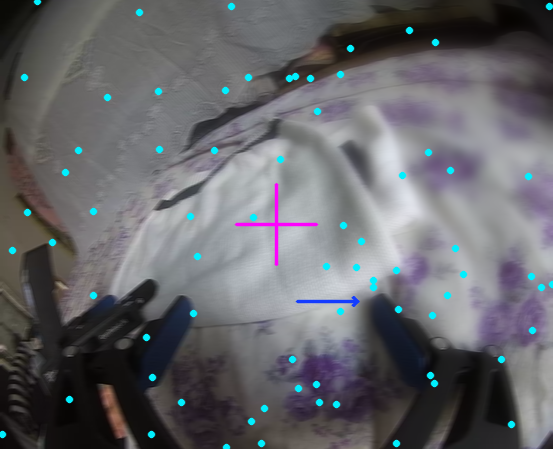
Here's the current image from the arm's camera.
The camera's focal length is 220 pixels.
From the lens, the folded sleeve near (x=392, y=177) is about 5.0 in away.
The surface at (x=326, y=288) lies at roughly 4.2 in from the camera.
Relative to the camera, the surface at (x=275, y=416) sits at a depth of 3.0 in.
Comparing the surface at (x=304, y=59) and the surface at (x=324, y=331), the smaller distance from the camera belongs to the surface at (x=324, y=331).
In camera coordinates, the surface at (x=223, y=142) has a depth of 14.4 in.
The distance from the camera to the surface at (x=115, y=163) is 24.0 in.
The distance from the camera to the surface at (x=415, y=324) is 2.8 in.
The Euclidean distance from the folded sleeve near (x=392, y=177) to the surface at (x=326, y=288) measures 3.3 in.
